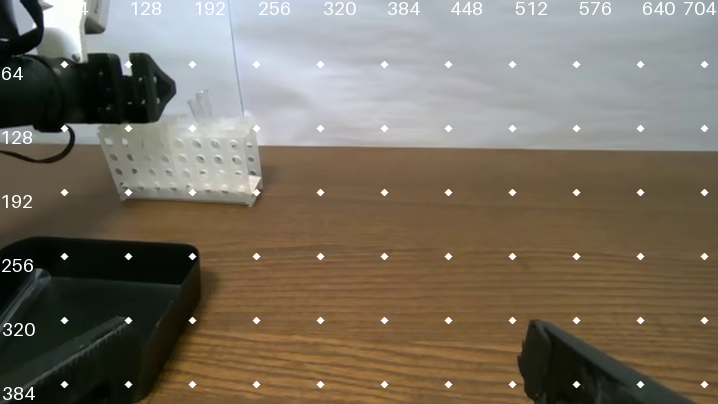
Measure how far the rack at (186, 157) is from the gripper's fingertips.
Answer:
0.411 metres.
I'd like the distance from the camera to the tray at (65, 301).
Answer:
0.350 metres.
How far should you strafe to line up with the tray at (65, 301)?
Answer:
Left: 0.239 metres.
